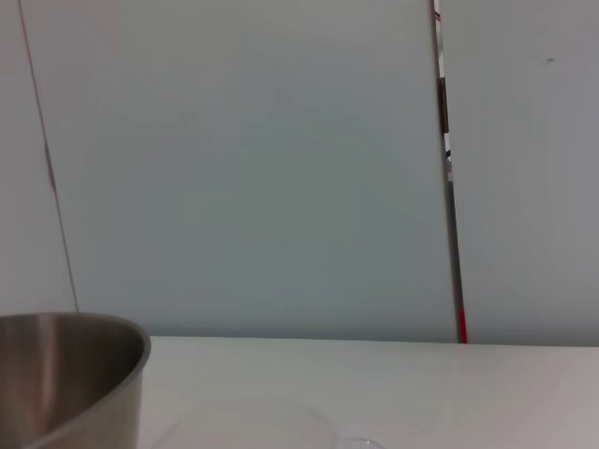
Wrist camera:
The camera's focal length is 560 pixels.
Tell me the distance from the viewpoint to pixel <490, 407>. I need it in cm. 37.0 cm.
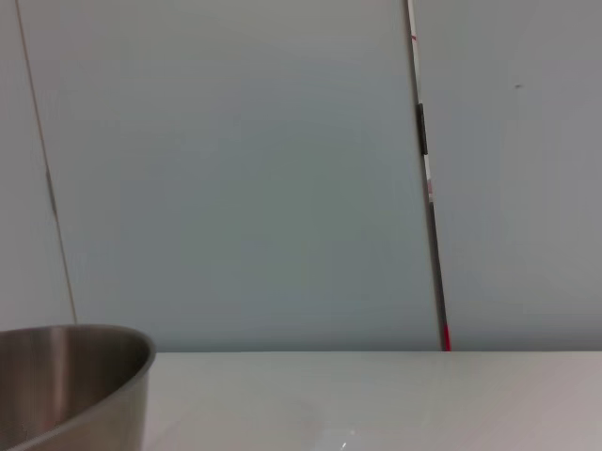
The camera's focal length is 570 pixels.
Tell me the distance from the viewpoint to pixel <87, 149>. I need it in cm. 60.8 cm.
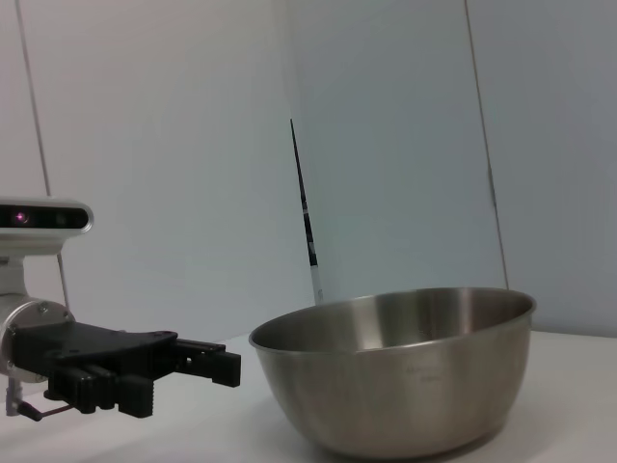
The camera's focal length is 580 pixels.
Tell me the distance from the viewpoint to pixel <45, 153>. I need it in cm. 79.8 cm.
